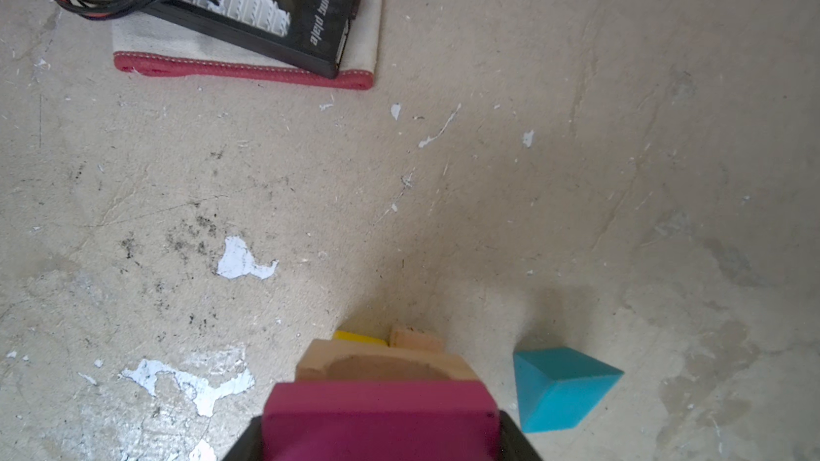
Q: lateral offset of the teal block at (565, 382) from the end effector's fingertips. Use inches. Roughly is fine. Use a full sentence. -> For the fingers to line up with the teal block at (565, 382), the hand should shift 3in right.
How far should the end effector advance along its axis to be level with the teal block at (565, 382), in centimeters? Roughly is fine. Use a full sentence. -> For the fingertips to be even with the teal block at (565, 382), the arm must advance 4cm.
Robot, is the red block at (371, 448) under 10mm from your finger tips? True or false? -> False
